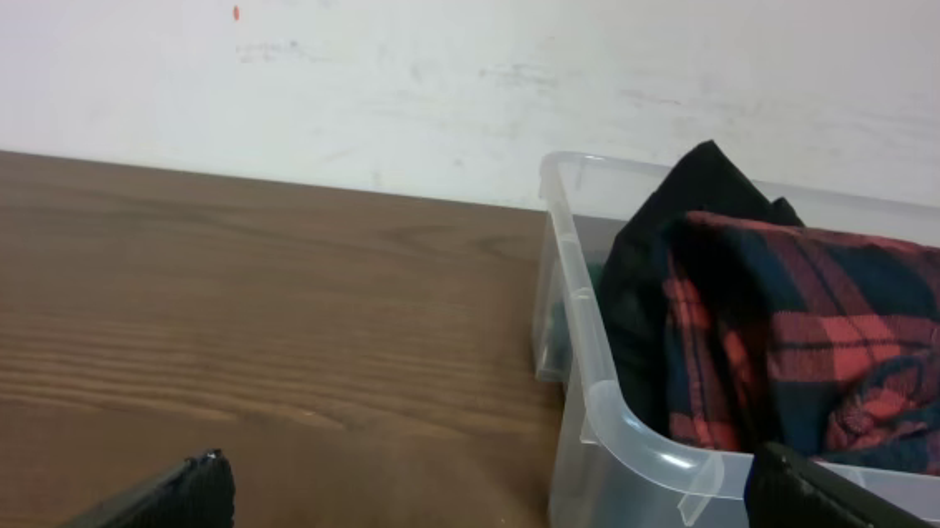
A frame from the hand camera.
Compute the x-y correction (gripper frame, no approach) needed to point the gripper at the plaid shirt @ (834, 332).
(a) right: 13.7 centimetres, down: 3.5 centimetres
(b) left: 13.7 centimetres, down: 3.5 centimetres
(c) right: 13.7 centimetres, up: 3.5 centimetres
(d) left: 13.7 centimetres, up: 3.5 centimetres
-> a
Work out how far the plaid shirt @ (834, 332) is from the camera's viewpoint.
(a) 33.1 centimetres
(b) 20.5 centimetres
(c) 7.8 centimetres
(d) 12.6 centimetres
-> b
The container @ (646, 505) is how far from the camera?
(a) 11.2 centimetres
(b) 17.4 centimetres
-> b
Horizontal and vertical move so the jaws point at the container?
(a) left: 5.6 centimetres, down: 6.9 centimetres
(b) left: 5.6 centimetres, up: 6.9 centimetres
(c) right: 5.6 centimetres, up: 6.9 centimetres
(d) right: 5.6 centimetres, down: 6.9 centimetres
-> d
